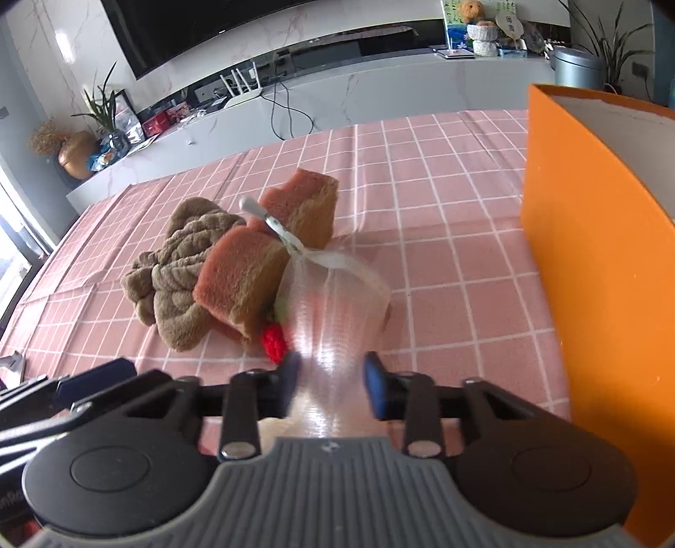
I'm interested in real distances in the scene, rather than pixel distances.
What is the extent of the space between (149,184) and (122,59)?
1.537 metres

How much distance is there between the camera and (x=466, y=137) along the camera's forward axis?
329 millimetres

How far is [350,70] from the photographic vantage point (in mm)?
1159

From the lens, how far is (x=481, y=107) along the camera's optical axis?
1.152 meters

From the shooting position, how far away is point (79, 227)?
0.560m

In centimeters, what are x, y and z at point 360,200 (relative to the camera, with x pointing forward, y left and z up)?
(29.2, -2.6, 7.9)

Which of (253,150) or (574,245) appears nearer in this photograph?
(574,245)

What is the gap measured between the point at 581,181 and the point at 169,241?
0.275 meters

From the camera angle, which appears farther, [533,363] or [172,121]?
[172,121]

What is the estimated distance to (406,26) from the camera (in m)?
1.102

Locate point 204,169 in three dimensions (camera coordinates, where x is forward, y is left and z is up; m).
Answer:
(0.482, 0.219, 0.196)

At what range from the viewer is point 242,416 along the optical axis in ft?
0.246

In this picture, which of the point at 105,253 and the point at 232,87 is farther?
the point at 232,87

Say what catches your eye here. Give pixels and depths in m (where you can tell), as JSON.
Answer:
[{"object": "clear bag", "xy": [334, 307]}, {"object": "orange box", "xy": [591, 236], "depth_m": 0.107}, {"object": "towel", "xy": [178, 270], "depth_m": 0.208}, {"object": "sponge", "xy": [239, 282], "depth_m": 0.160}]

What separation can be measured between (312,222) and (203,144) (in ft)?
5.059

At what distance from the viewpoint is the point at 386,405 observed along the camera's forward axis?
0.309 ft

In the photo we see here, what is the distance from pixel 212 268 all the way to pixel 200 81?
1776 mm

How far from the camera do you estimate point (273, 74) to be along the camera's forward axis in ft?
4.334
